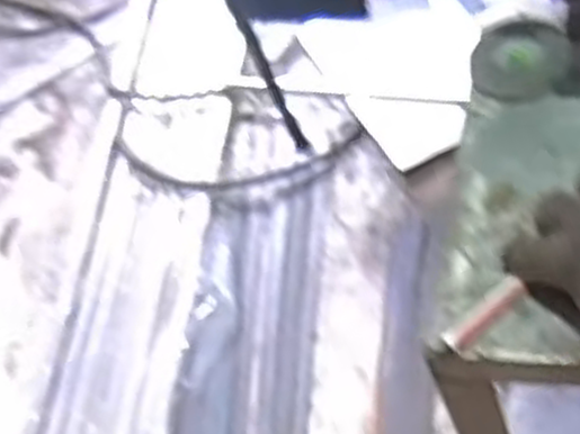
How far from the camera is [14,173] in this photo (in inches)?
59.83

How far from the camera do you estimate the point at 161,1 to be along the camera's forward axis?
161.5cm

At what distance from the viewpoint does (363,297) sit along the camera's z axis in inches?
47.62

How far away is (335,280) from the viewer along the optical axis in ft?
4.05

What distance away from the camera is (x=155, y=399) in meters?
1.20

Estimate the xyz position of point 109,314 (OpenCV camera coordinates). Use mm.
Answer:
(-234, 134, 1289)

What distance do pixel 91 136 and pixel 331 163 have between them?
400 mm

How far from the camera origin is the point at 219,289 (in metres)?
1.27

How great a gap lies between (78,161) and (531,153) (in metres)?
1.02

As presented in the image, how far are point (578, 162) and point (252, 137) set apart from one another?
0.87 meters

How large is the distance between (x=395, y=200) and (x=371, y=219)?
1.91 inches

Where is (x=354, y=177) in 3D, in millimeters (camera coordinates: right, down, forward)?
(98, -59, 1322)

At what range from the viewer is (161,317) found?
1265 millimetres

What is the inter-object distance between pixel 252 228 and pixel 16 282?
0.35 m

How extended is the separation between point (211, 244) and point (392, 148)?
0.959 feet

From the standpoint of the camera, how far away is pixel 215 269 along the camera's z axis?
1287 millimetres

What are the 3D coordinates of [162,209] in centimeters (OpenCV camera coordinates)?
(-17.3, -0.9, 135.7)

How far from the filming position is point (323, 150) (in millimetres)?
1381
